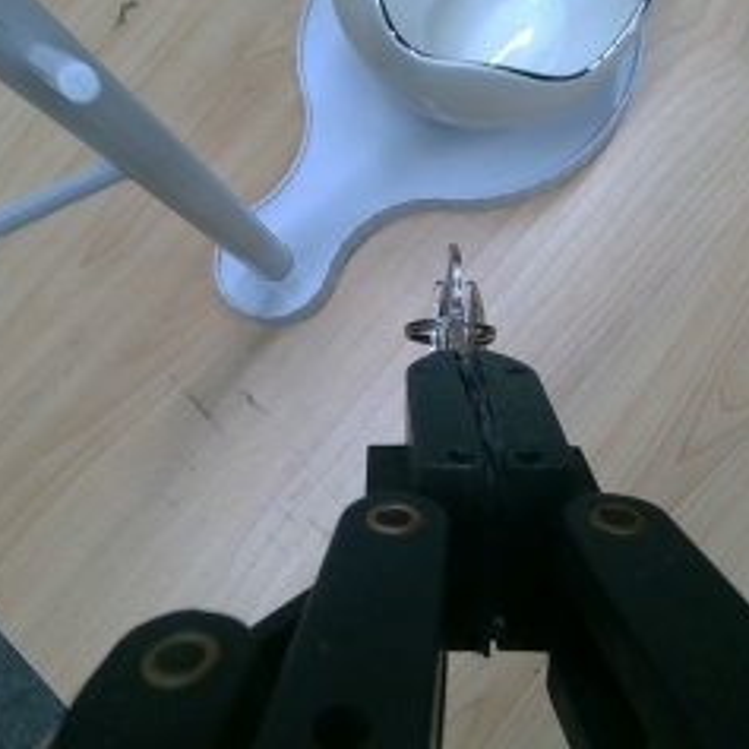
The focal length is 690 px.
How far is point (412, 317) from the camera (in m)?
0.329
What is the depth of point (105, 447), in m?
0.339
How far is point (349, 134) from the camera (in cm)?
33.3
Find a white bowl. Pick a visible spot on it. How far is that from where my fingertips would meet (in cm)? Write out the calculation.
Where the fingertips would meet: pixel (454, 415), depth ≈ 11.4 cm
White bowl: pixel (491, 45), depth ≈ 33.1 cm
Ahead = object depth - fingertip depth = 33.1 - 11.4 = 21.7 cm
Right of the fingertips ≈ 3.7 cm
Down from the fingertips ≈ -16.4 cm
Straight-line distance = √(ahead² + right² + down²) = √(21.7² + 3.7² + (-16.4)²) = 27.5 cm
